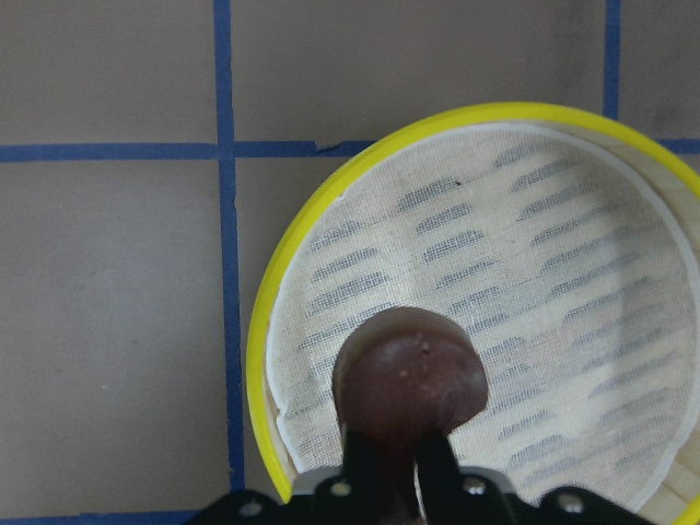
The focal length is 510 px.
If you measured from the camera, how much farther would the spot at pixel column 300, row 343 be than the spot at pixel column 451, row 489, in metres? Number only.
0.123
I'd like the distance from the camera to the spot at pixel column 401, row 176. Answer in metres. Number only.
0.233
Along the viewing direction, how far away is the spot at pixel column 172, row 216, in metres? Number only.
0.315
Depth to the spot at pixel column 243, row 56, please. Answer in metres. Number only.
0.307
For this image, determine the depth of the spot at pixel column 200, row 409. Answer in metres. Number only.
0.330
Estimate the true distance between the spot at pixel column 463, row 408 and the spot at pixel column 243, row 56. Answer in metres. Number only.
0.252
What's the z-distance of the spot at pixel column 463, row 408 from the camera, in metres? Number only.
0.145
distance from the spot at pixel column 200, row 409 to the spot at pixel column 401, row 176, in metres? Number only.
0.207
